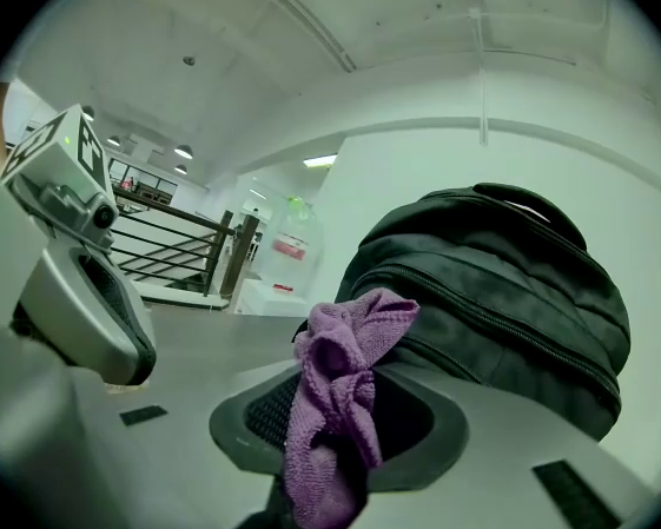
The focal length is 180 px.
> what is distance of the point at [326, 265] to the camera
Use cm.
Close to 107.5 cm.
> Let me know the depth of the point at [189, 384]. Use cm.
About 28.7 cm from the camera.
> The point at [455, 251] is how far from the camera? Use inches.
The point at [455, 251] sits about 5.2 in away.
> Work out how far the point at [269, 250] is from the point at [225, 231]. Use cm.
Estimated: 141.6 cm.
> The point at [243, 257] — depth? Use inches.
That's 87.0 in.
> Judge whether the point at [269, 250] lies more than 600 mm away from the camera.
Yes.
